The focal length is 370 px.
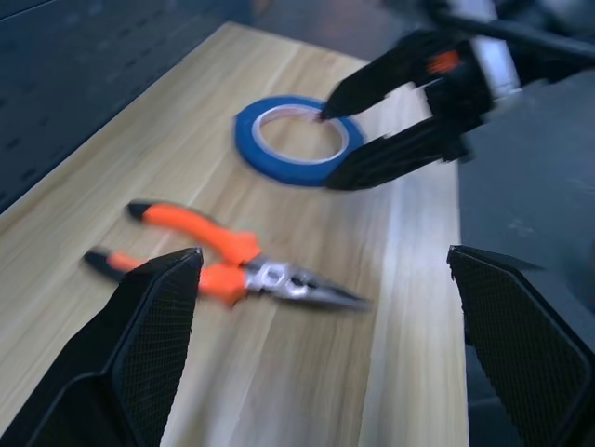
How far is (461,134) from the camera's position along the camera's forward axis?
0.20 metres

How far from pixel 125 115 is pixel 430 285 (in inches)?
10.69

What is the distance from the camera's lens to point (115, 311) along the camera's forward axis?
0.221 feet

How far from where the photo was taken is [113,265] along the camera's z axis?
19.6 centimetres

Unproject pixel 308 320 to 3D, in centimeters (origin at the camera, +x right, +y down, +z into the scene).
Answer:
(0.6, 5.4, 20.9)

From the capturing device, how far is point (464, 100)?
0.617 feet

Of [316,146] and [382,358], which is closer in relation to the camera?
[382,358]

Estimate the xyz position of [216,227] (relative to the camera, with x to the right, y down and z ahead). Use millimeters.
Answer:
(-49, 2, 222)

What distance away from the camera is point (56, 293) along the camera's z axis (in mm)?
196

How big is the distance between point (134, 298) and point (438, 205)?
268mm

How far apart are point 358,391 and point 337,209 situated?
0.13 metres

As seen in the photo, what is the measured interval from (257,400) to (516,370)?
0.14 metres

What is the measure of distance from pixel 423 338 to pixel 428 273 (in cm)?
4.9

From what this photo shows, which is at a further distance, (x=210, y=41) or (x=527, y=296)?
(x=210, y=41)

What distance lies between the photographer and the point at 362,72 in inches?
9.62

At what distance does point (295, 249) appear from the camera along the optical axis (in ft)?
0.79

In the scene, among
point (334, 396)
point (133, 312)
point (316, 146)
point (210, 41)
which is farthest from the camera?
point (210, 41)

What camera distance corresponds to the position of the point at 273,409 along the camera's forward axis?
0.18 m

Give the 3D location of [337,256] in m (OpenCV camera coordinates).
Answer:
(0.027, 0.021, 0.242)

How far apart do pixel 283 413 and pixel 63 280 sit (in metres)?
0.14

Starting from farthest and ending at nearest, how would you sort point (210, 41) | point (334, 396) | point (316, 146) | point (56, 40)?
point (210, 41), point (316, 146), point (56, 40), point (334, 396)

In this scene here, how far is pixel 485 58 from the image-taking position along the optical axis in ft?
0.56

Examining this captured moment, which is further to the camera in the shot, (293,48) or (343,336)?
(293,48)
